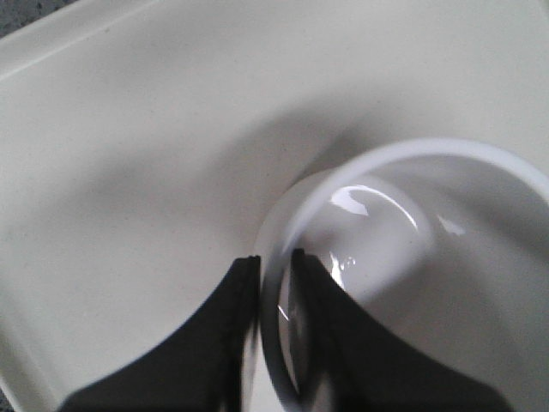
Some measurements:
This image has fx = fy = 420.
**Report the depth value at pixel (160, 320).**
Pixel (160, 320) lies at roughly 18.1 cm from the camera.

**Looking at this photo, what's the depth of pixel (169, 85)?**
Pixel (169, 85) appears at a camera distance of 18.1 cm.

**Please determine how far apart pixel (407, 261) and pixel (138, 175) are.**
Measured in 3D, the distance from pixel (407, 261) to pixel (138, 175) is 12.4 cm.

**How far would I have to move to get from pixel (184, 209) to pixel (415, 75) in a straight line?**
Pixel (184, 209) and pixel (415, 75) sit about 12.2 cm from each other.

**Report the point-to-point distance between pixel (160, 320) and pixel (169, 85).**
The distance from pixel (160, 320) to pixel (169, 85) is 10.0 cm.

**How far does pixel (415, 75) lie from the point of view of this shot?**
Pixel (415, 75) lies at roughly 19.7 cm from the camera.

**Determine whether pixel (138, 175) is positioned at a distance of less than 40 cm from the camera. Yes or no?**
yes

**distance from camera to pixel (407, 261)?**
The estimated depth of pixel (407, 261) from the camera is 19.2 cm.

